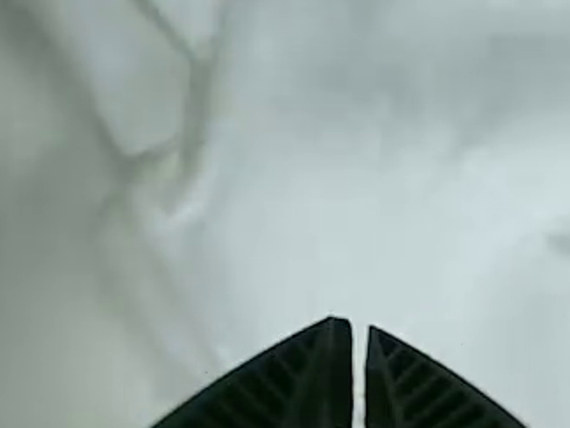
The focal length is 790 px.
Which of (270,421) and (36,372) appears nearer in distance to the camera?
(270,421)

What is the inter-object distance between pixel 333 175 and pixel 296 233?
1.7 centimetres

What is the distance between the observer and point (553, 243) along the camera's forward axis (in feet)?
0.618

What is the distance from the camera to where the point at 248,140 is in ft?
0.621

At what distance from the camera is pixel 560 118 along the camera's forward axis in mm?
184

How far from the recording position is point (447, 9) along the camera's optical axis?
7.15 inches

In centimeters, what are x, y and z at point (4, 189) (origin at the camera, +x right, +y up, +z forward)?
(-6.4, 0.6, 19.5)

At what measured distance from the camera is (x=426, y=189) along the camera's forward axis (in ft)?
0.618

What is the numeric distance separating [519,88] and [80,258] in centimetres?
11.2

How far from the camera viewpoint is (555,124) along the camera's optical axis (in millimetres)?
184

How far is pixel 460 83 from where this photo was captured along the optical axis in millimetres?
184

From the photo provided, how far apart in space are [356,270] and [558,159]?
0.056 m

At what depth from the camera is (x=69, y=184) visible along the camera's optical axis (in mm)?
194

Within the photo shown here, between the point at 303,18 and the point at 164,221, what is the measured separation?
57 millimetres

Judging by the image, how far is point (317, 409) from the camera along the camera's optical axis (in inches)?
4.83

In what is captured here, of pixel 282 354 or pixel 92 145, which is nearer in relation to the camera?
pixel 282 354

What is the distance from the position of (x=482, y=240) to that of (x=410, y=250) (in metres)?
0.018

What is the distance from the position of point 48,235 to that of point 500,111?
0.110 metres

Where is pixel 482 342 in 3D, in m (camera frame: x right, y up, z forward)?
(0.049, -0.032, 0.193)

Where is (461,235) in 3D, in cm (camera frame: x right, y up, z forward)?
(4.3, -0.5, 18.9)
